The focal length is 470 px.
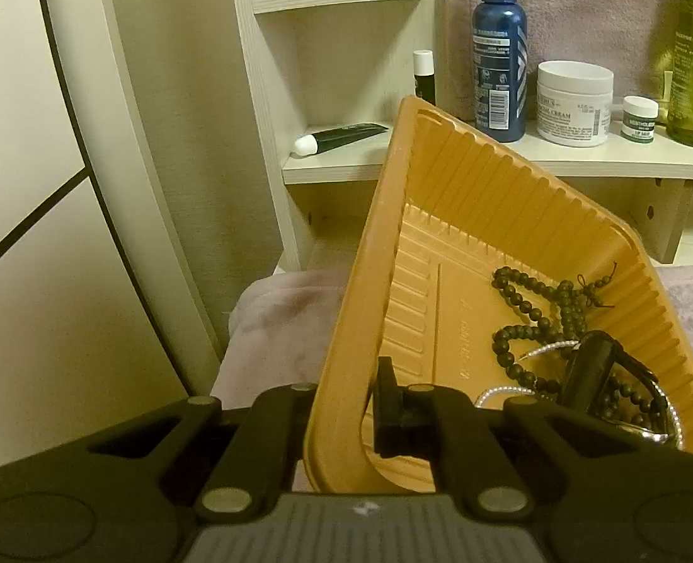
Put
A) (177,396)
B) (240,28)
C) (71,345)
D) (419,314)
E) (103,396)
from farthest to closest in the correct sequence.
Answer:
(177,396) → (103,396) → (71,345) → (240,28) → (419,314)

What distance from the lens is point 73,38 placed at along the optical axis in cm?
33.8

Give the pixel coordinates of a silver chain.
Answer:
[506, 389]

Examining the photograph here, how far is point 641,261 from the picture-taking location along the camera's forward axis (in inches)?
11.22

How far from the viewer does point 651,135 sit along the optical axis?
319 millimetres

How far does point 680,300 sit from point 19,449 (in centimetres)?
56.7

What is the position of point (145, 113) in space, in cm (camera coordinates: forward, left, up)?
(42.8, 20.8, 16.9)

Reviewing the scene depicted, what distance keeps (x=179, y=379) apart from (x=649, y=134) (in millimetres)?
631

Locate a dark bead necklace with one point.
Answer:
(542, 306)

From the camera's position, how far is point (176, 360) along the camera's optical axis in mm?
598

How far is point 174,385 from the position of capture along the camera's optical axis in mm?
600

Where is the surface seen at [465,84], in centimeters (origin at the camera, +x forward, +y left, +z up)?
(35.2, -9.7, 16.1)

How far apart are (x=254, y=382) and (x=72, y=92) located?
0.33 meters

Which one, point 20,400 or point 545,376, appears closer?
point 545,376

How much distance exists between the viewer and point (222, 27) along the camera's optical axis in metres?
0.37

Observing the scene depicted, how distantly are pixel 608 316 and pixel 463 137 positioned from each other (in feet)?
0.52

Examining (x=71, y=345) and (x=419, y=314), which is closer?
(x=419, y=314)

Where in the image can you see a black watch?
(592, 376)

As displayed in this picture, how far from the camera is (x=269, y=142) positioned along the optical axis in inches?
13.10

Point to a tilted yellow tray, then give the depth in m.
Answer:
(479, 193), 0.310 m

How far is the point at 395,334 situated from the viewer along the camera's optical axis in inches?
8.74
